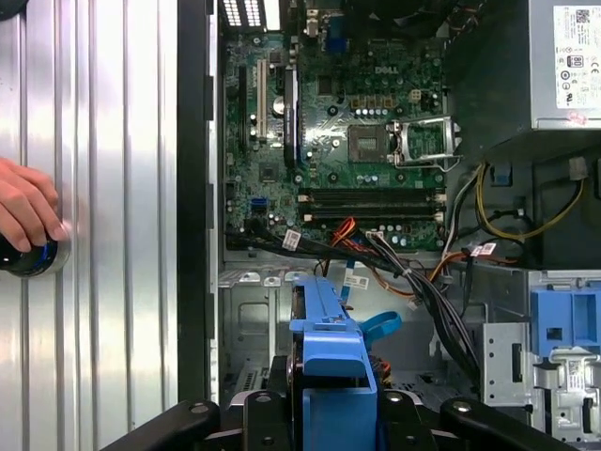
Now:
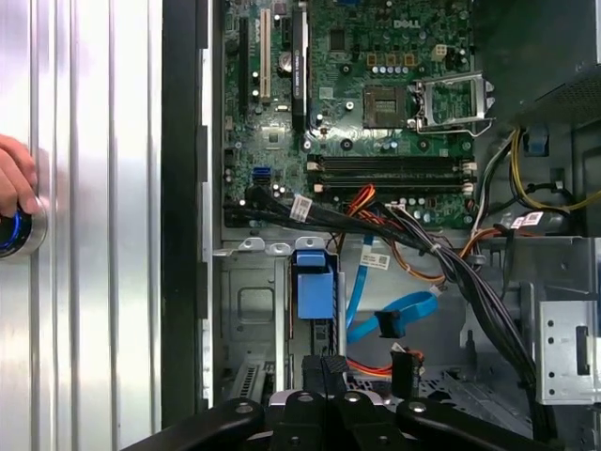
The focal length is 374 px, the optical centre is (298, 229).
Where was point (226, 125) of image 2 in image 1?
[227, 161]
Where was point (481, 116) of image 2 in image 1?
[450, 154]
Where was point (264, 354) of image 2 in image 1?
[261, 361]
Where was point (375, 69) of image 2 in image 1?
[358, 111]
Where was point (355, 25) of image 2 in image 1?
[341, 71]
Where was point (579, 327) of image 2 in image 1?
[515, 344]
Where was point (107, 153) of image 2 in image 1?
[122, 184]
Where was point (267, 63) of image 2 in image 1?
[263, 106]
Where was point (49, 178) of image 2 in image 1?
[71, 205]
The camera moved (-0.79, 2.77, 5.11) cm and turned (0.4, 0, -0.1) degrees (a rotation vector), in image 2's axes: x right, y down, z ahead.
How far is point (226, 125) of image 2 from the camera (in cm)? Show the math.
Match in image 1: (227, 161)
Lens distortion: small
Corrected for the turn = (227, 161) rotated by (-0.4, 0, 0.1) degrees = (227, 164)
Shift in y = 164 - 125 = 39 px
Pixels from centre = 164 - 229 = -65 px
Depth = (focal length × move down - pixels from centre × move ahead) / shift = (374 × 2.77 - (-65) × 5.11) / 39 = (1035.98 - (-332.15)) / 39 = 1368.13 / 39 = 35.1 cm
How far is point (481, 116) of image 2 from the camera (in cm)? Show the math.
Match in image 1: (450, 154)
Lens distortion: small
Corrected for the turn = (450, 154) rotated by (-0.4, 0, 0.1) degrees = (450, 157)
Shift in y = 157 - 116 = 41 px
Pixels from centre = 157 - 229 = -72 px
Depth = (focal length × move down - pixels from centre × move ahead) / shift = (374 × 2.77 - (-72) × 5.11) / 41 = (1035.98 - (-367.92)) / 41 = 1403.9 / 41 = 34.2 cm
